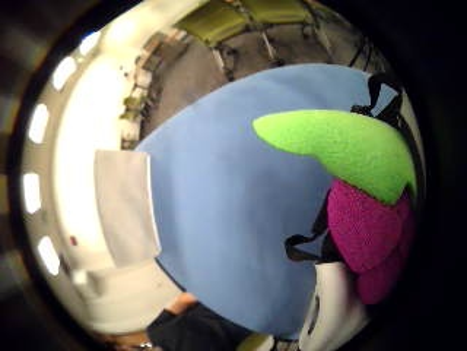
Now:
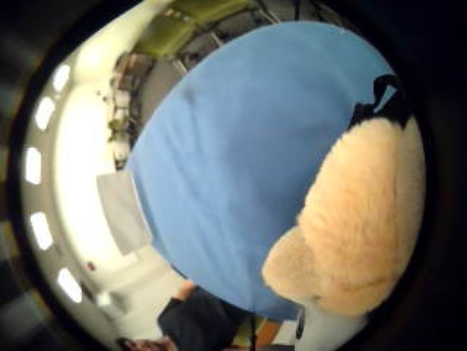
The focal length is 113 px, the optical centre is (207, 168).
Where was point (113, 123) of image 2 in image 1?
[128, 100]
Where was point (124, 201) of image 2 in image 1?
[134, 199]
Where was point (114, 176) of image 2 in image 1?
[126, 160]
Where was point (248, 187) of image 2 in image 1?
out of view
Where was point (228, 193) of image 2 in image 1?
out of view
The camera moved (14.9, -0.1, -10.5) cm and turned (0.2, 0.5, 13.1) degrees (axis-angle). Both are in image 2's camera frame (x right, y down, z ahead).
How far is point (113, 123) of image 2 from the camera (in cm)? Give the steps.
In image 1: (128, 100)
Lens distortion: too large to triangulate
Depth by eye ≈ 185.2 cm
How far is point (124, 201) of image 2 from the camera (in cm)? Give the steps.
In image 1: (134, 199)
Lens distortion: too large to triangulate
Depth by eye ≈ 36.9 cm
